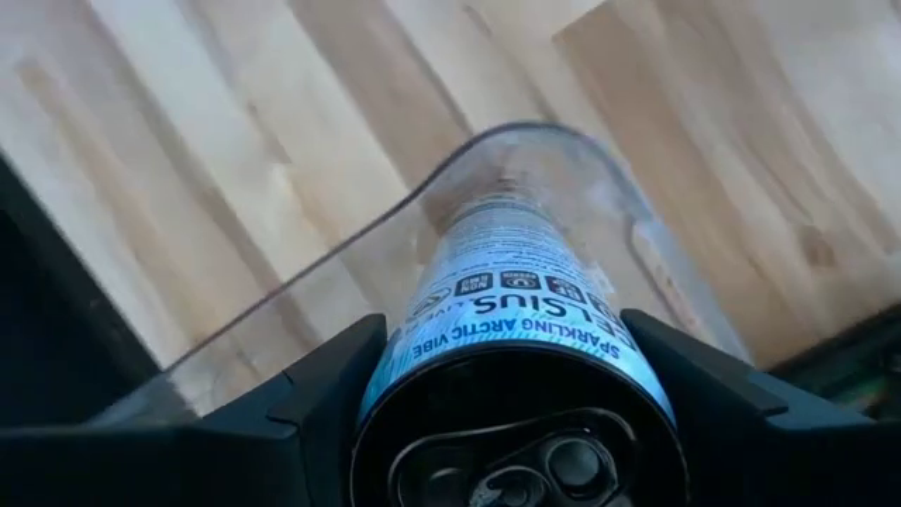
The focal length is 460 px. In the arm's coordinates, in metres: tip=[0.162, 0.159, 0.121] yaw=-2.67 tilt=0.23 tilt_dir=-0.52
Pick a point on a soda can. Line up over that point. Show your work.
Soda can: at (514, 338)
Going straight down, the gripper lands at: (503, 331)
Gap right in the image ≈ 0.002 m
Gap up in the image ≈ 0.013 m
Image right, in the arm's axes = (cos(yaw), sin(yaw)) = (cos(-2.67), sin(-2.67)) = (-0.891, -0.454)
Image up, in the arm's axes = (-sin(yaw), cos(yaw)) = (0.454, -0.891)
Move = gap right · image right + gap up · image up = 0.002 · (-0.891, -0.454) + 0.013 · (0.454, -0.891) = (0.004, -0.012) m
Goal = tip + move = (0.162, 0.159) + (0.004, -0.012) = (0.166, 0.147) m
Distance to move = √(0.004² + (-0.012)²) = 0.013 m
Lined up to begin with (within 0.02 m)? 0.013 < 0.02, so yes
